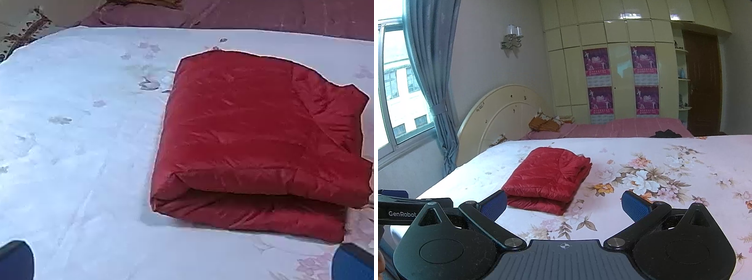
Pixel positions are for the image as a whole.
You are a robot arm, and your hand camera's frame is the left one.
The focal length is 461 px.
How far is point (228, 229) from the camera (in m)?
0.456
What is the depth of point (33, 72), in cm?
81.0
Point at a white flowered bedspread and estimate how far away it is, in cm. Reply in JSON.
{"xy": [10, 163], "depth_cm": 56.3}
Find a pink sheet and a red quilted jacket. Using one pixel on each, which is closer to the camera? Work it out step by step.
Pink sheet: at (350, 13), depth ≈ 185.1 cm
Red quilted jacket: at (258, 139), depth ≈ 47.4 cm
Depths: 47.4 < 185.1
Closer: red quilted jacket
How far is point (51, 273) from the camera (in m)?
0.408
